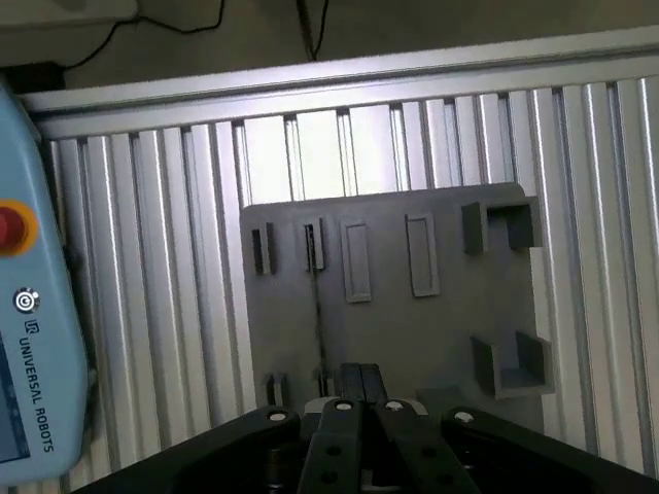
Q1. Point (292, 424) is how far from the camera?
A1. around 10.0cm

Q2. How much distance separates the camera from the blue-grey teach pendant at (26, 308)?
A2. around 26.8cm

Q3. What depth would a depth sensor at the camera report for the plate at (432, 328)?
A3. around 29.1cm

